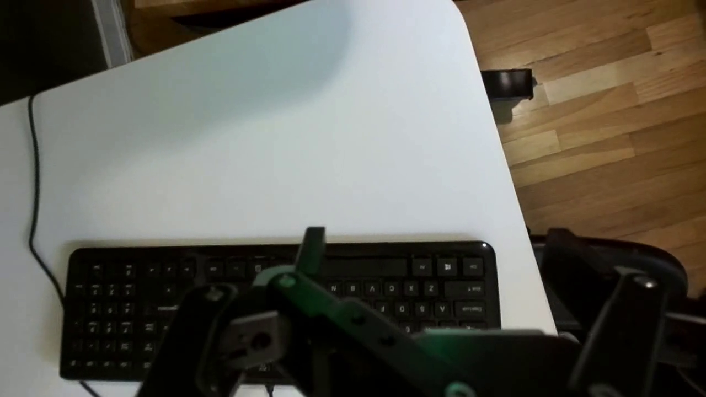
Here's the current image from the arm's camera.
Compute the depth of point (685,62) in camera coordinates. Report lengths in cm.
The camera is 102.1 centimeters from point (685,62).
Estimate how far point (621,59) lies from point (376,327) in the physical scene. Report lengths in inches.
About 48.6 inches, straight-line.
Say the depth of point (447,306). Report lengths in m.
0.379 meters, roughly.
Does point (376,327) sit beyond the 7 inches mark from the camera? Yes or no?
No.
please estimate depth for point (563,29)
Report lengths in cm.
Around 106.2 centimeters.
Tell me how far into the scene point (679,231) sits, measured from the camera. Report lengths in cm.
I'd say 101.7 centimeters.
